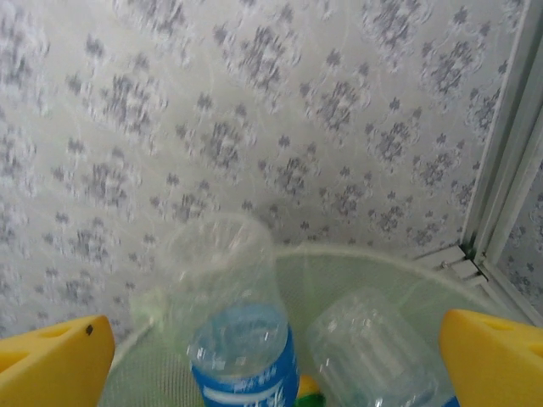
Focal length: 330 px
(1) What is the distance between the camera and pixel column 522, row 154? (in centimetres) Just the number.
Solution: 37.4
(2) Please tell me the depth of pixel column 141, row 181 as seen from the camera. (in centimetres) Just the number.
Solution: 31.8
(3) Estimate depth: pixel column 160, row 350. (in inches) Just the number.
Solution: 8.4
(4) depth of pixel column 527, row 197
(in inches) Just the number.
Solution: 16.0
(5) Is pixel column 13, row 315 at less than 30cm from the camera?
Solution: Nope
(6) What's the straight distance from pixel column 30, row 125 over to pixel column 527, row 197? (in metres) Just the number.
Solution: 0.532
